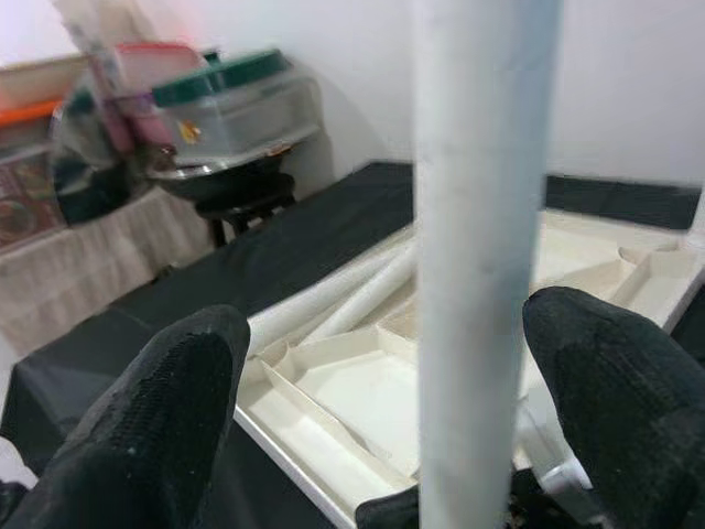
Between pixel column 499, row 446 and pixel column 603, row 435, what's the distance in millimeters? 58 mm
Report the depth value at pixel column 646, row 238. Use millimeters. 511 mm
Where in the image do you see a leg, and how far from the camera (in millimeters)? column 478, row 266, 100 mm
